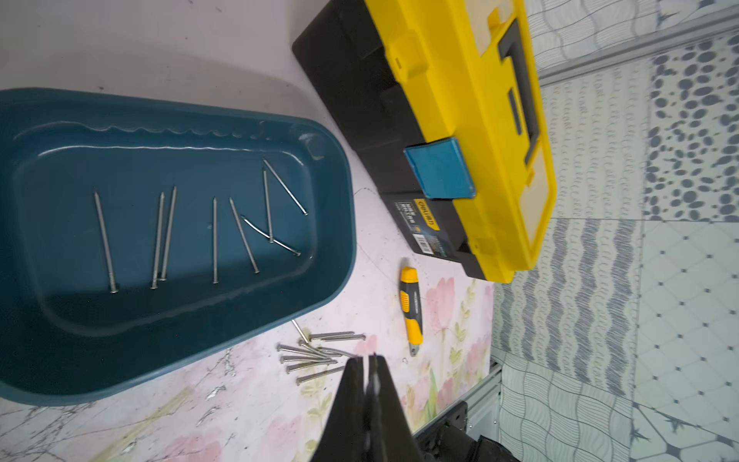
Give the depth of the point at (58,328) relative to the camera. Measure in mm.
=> 178 mm
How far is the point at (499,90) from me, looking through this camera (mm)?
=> 232 mm
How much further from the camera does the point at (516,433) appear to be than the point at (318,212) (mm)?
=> 397 mm
